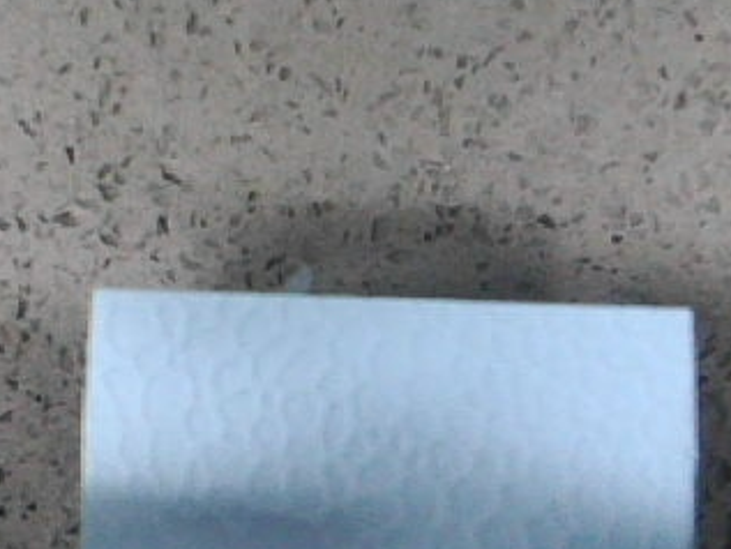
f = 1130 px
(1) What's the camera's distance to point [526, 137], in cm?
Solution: 17.8 centimeters
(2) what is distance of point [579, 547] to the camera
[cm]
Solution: 10.9 centimeters
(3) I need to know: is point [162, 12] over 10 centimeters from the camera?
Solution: Yes
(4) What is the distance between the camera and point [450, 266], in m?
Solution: 0.175 meters
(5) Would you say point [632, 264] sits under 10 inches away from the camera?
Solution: Yes
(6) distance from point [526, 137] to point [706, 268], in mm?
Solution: 34 millimeters
